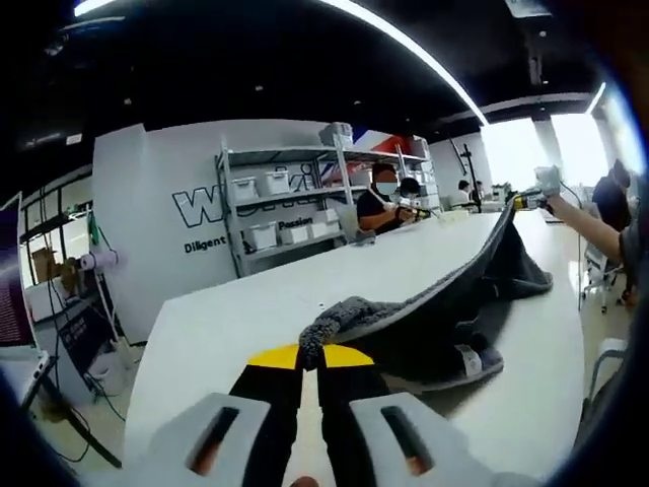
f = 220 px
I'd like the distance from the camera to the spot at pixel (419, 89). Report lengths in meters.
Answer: 2.928 meters
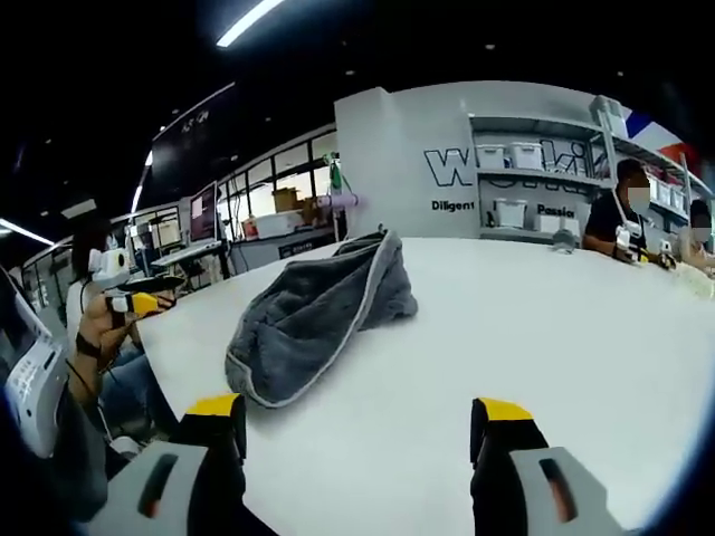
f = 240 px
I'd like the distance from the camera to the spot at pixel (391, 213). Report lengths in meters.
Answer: 2.997 meters
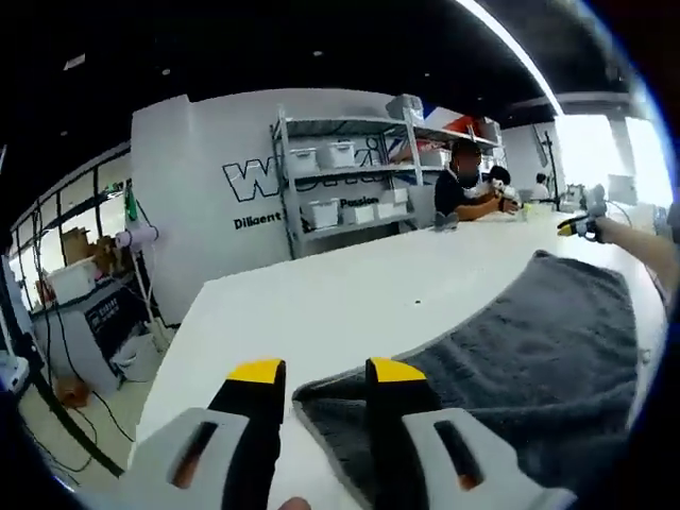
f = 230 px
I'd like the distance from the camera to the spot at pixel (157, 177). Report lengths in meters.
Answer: 1.846 meters
